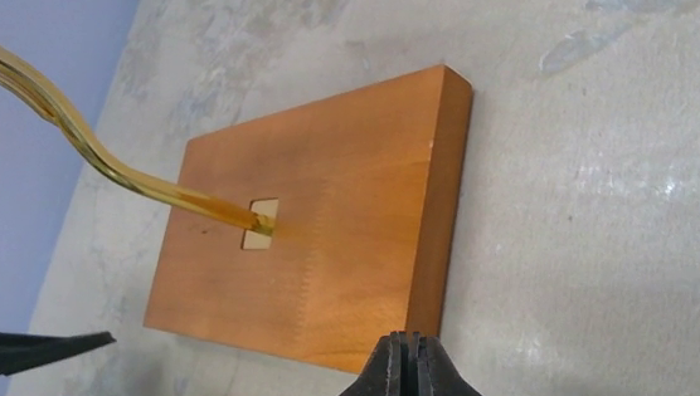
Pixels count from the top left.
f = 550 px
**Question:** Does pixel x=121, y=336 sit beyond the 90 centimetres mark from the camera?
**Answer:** no

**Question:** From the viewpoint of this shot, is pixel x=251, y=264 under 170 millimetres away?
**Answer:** no

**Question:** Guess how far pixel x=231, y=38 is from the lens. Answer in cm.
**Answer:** 42 centimetres

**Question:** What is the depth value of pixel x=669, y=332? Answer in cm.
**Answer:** 14 centimetres

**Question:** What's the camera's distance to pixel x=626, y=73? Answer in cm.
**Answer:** 17 centimetres

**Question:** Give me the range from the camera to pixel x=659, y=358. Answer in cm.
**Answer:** 14 centimetres

